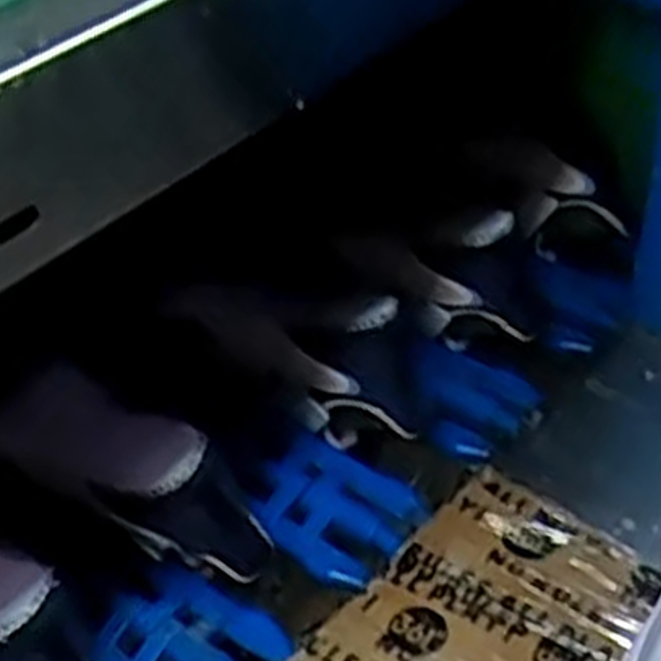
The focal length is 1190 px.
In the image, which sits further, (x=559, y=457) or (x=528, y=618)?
(x=559, y=457)

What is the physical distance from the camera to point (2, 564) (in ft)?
2.19

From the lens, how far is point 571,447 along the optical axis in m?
0.79

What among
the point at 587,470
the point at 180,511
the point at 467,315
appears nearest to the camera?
the point at 180,511

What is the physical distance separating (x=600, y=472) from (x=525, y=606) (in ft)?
0.42

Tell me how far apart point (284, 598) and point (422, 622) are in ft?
0.31

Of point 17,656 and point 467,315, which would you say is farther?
point 467,315

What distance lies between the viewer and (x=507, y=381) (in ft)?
2.92

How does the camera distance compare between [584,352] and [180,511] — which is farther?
[584,352]

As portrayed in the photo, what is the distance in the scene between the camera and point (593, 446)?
0.80 meters

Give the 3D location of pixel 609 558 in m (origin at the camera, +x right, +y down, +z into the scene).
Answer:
(0.171, 0.139, 0.718)

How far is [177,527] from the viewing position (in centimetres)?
69.7

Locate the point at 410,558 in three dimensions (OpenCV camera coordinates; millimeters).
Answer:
(49, 139, 722)

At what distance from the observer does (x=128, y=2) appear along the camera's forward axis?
445mm

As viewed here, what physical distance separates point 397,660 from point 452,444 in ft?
0.71

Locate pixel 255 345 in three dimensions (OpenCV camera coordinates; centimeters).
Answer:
(-5.5, 1.1, 87.2)

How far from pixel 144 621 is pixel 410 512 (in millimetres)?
188

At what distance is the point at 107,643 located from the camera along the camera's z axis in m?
0.72

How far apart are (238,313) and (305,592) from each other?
0.22 m

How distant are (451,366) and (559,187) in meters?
0.20

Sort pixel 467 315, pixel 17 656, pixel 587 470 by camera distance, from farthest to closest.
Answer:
pixel 467 315 > pixel 587 470 > pixel 17 656

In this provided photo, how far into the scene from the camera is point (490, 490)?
76.1 centimetres

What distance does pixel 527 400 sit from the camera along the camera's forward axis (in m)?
0.88
